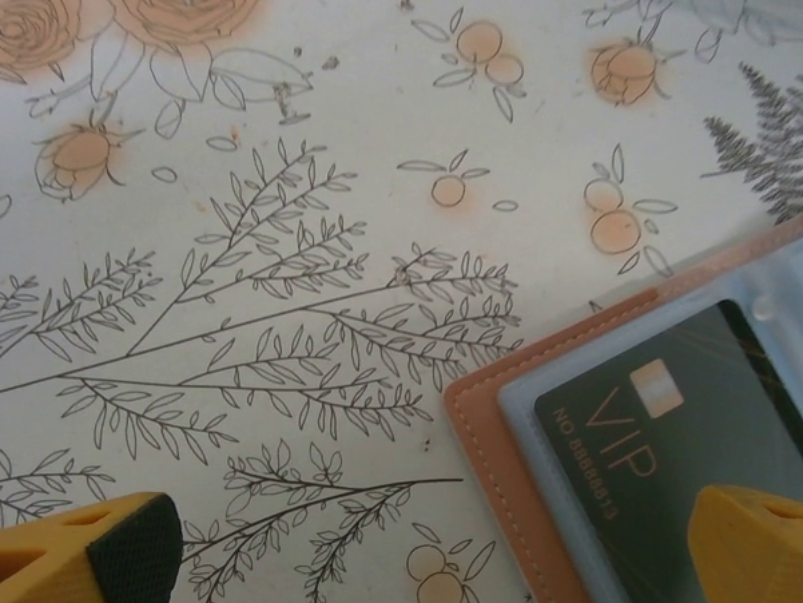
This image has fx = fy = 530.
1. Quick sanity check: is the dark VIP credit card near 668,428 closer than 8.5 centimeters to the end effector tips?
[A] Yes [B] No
A
